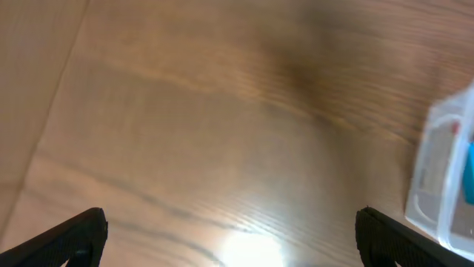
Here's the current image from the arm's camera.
**what sideways move puts the gripper in line with the container @ <438, 211>? Reply in plain English.**
Probably 20.1cm right.

**Guess how far the container @ <438, 211> is from the lens. Reply in plain English.**
Estimated at 23.7cm.

